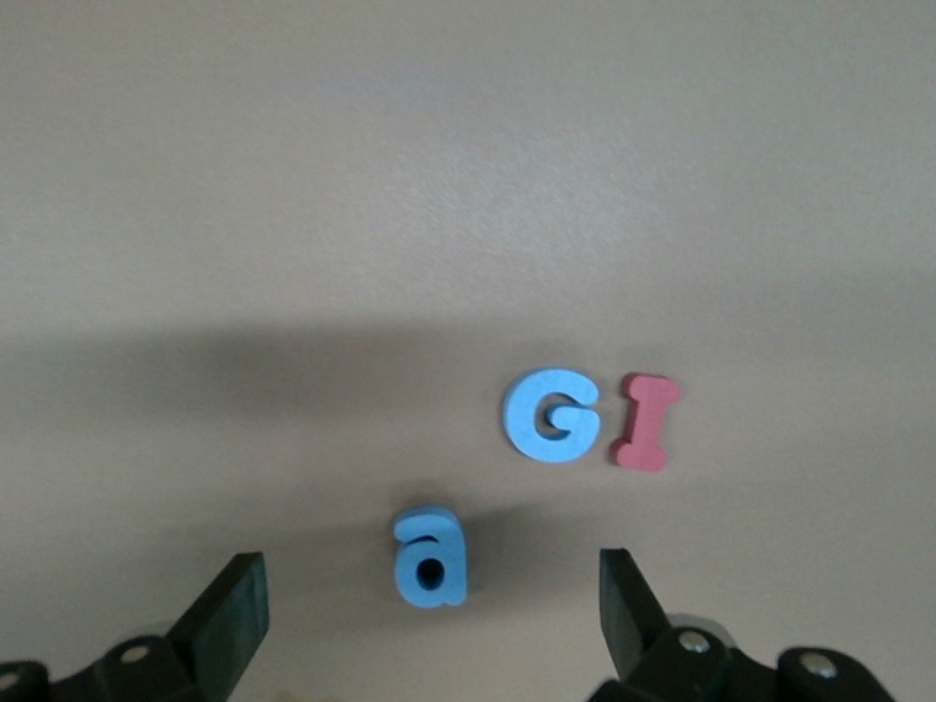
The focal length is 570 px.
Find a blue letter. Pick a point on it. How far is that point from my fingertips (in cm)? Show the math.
Where the fingertips would meet: at (434, 559), depth ~ 16.4 cm
Blue letter: at (576, 423), depth ~ 18.5 cm
Forward = object depth - fingertip depth = 18.5 - 16.4 = 2.1 cm
Right of the fingertips ~ 4.5 cm
Down from the fingertips ~ -3.7 cm
Total distance = sqrt(forward**2 + right**2 + down**2) = sqrt(2.1**2 + 4.5**2 + (-3.7)**2) = 6.2 cm
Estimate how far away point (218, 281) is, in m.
0.177
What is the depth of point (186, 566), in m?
0.187
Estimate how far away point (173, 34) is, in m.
0.167
